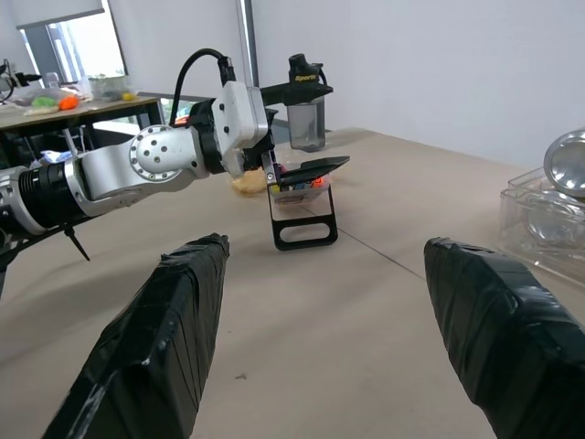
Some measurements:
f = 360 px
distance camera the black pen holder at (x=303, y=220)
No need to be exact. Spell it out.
Forty-two centimetres.

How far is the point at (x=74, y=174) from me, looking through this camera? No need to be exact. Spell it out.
Thirty-two centimetres.

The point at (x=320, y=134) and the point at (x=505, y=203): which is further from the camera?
The point at (x=320, y=134).

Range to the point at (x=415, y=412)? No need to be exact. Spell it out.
Twenty-four centimetres.

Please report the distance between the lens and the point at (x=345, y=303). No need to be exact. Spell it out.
Thirty-four centimetres.

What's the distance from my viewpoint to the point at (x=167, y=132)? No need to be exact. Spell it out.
Thirty-three centimetres.

